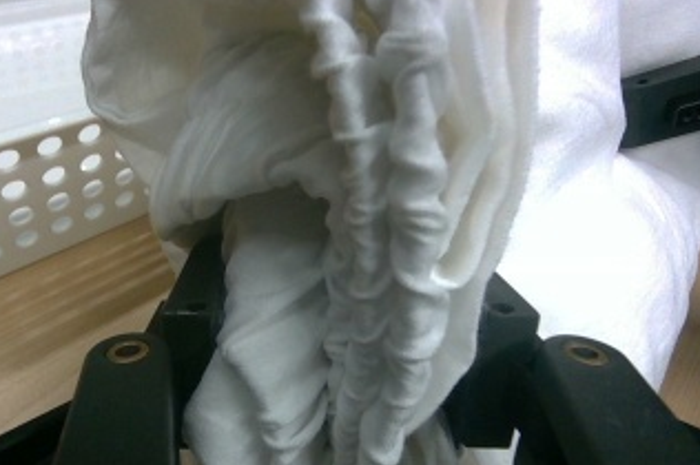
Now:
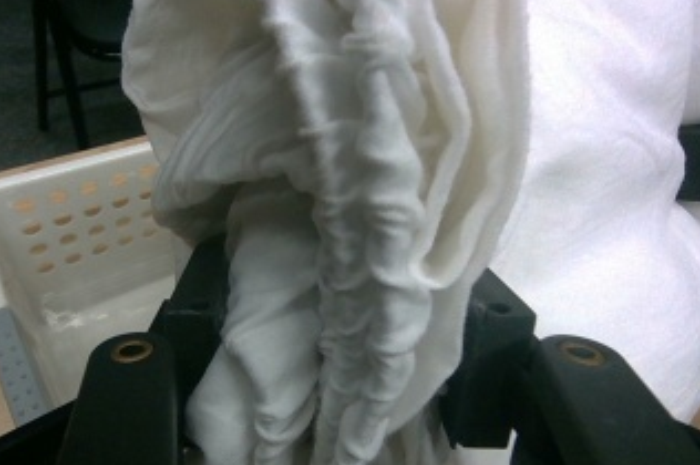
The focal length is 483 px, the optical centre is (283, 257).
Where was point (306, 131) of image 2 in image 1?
moved
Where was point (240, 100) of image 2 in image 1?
moved
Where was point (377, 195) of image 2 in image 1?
moved
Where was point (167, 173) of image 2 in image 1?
moved
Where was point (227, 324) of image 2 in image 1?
moved
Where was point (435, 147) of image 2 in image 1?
moved
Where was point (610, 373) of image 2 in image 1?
on the gripper
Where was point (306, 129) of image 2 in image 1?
moved
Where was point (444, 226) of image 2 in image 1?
moved
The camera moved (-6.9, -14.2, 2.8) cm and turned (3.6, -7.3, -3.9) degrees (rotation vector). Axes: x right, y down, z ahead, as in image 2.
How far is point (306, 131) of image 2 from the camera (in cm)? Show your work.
Match in image 1: it moved, so can't triangulate
Estimated depth ≈ 6.8 cm
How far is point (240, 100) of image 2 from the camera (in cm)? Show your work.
Match in image 1: it moved, so can't triangulate
Estimated depth ≈ 8.0 cm
